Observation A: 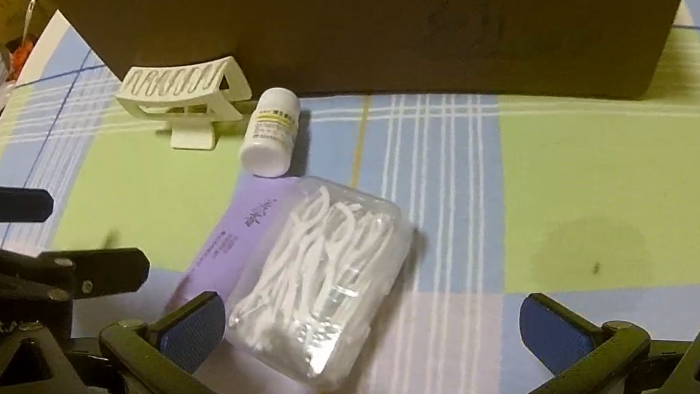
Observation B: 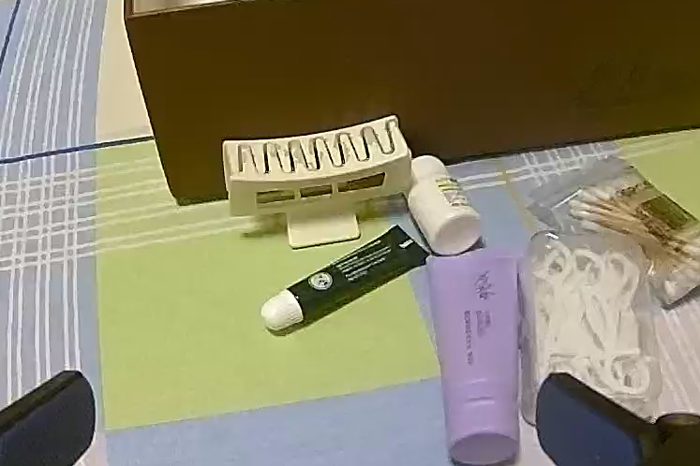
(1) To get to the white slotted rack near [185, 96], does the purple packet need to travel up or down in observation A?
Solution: up
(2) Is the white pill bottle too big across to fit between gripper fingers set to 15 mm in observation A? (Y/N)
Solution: Y
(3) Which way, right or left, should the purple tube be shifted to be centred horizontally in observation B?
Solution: left
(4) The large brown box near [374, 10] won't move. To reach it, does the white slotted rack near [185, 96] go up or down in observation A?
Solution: up
